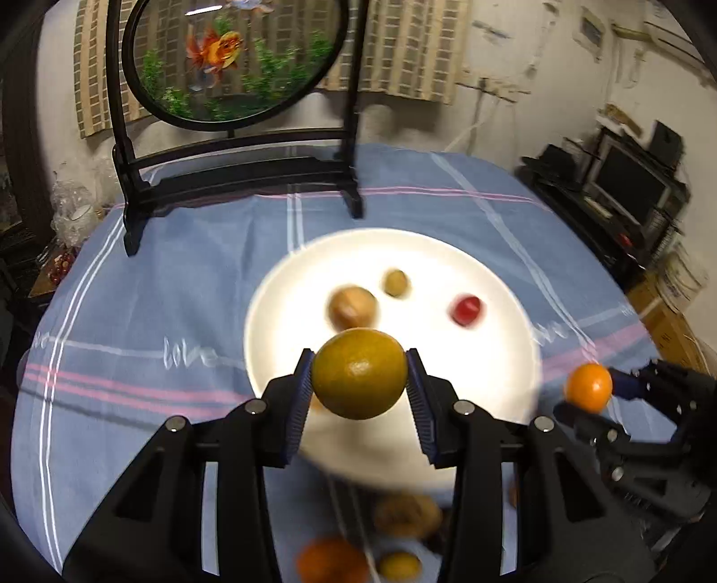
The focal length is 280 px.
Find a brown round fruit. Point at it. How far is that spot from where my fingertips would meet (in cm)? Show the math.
Where the fingertips would meet: at (357, 356), depth ~ 13.1 cm
Brown round fruit: at (352, 306), depth ~ 22.6 cm
Forward = object depth - fingertip depth = 22.6 - 13.1 = 9.5 cm
Right of the fingertips ~ -0.4 cm
Down from the fingertips ~ -1.7 cm
Total distance = sqrt(forward**2 + right**2 + down**2) = sqrt(9.5**2 + (-0.4)**2 + (-1.7)**2) = 9.7 cm
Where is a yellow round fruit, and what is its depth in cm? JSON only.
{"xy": [359, 371], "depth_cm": 9.5}
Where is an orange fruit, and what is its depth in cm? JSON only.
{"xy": [581, 391], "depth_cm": 11.8}
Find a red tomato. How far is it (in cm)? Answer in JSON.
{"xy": [466, 308], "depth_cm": 24.4}
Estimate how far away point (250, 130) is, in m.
0.84
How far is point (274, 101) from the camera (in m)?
0.29
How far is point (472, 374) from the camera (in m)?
0.22
